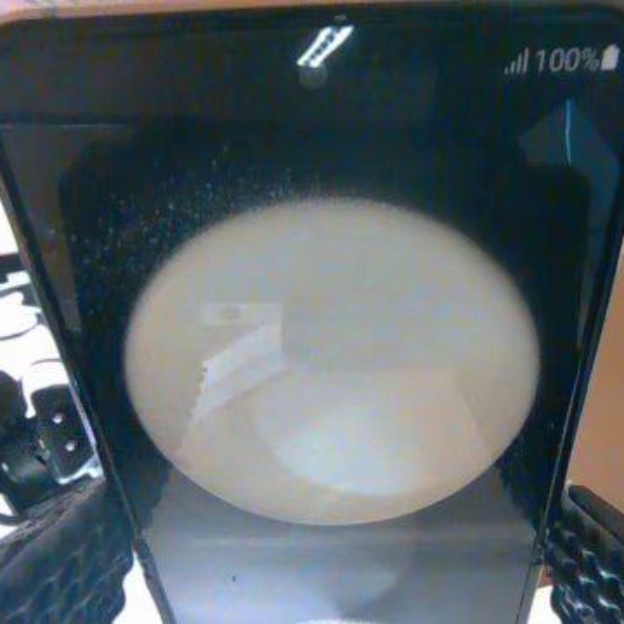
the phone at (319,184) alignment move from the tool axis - left: 0.2 centimetres and up: 5.7 centimetres
